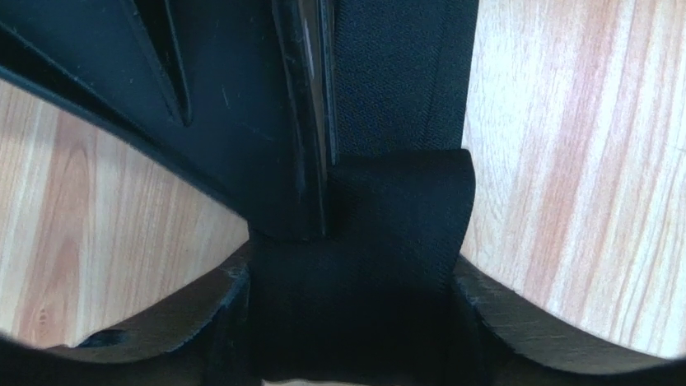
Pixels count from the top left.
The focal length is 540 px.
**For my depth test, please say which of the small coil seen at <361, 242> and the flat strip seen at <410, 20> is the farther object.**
the flat strip

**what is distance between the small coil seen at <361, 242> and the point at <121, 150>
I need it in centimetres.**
8.0 cm

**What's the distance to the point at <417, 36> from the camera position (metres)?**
0.147 m

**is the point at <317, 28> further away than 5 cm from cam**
yes

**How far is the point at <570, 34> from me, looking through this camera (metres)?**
0.150 m

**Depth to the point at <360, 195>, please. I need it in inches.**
4.9 in

